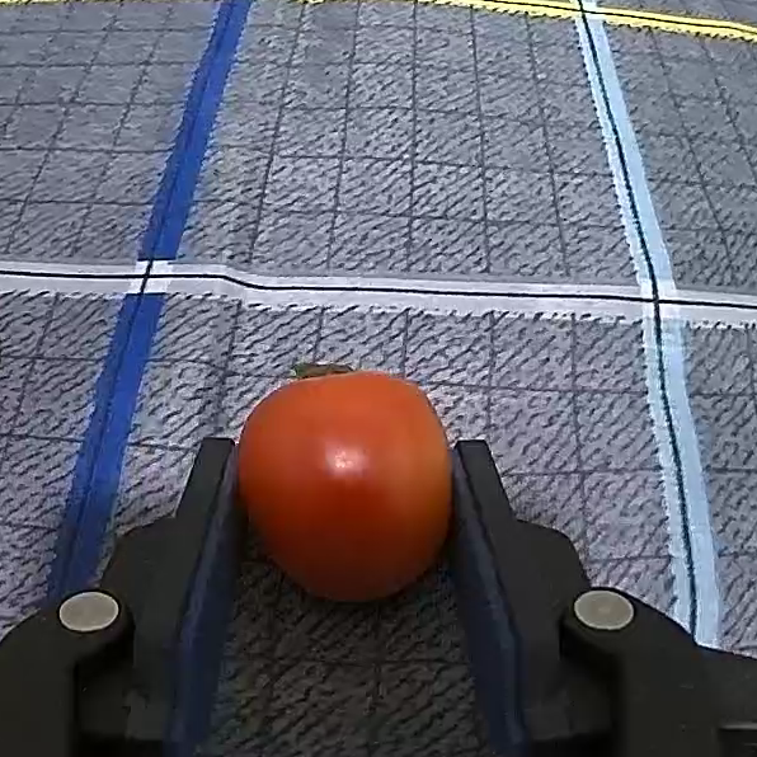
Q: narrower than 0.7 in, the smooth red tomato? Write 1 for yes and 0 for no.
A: 0
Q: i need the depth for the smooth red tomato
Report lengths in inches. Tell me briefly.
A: The estimated depth of the smooth red tomato from the camera is 4 in.
